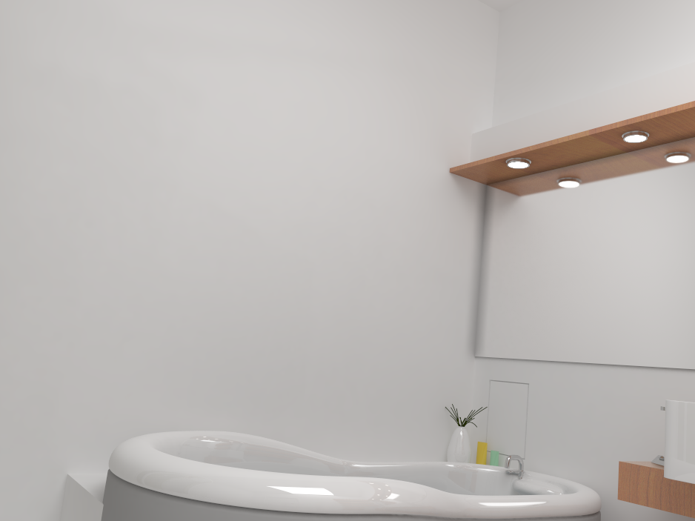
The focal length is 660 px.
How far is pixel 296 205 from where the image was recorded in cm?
274

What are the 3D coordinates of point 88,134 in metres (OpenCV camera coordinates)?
(-0.90, -0.44, 2.29)

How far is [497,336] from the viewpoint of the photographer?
3.16 metres

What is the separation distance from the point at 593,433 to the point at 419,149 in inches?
58.5

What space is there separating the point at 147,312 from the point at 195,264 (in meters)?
0.25

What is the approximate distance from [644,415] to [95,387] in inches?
79.3

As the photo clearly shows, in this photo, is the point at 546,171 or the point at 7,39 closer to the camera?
the point at 7,39

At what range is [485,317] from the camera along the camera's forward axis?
3.24 m

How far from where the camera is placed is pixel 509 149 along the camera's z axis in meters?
3.13

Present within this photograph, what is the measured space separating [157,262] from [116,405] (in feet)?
1.69

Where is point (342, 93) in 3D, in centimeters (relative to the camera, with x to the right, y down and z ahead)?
(-2, -74, 292)

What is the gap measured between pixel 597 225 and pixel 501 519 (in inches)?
53.5

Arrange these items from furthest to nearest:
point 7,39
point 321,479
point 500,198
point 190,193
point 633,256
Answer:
point 500,198
point 633,256
point 190,193
point 7,39
point 321,479

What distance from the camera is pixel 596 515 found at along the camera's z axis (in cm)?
231

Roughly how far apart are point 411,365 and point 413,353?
58 mm

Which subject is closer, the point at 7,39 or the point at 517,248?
the point at 7,39

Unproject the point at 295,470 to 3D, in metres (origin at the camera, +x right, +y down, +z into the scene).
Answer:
(-0.19, 0.78, 2.43)

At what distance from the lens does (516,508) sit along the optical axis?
2.07 metres

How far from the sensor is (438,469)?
2.76 metres

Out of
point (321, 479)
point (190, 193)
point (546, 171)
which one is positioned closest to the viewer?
point (321, 479)

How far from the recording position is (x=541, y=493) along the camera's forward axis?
258 cm

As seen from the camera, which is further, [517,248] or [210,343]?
[517,248]

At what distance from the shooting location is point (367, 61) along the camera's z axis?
3018 millimetres
